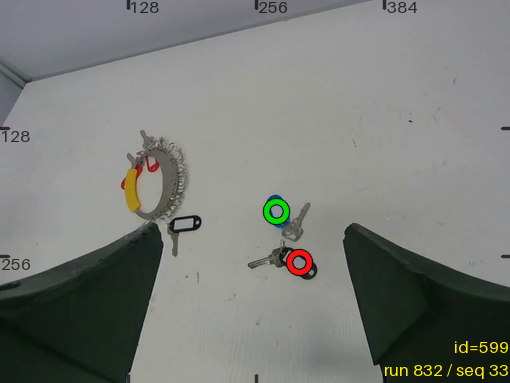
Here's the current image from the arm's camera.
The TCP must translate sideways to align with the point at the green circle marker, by 1.1 inches to the right.
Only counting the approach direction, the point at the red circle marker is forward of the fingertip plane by 3.4 inches.
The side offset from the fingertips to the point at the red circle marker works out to 2.0 inches to the right.
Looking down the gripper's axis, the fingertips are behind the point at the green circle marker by 6.0 inches.
